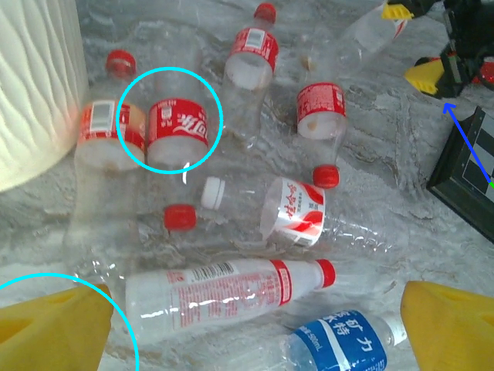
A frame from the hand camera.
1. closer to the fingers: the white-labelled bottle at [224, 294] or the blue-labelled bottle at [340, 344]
white-labelled bottle
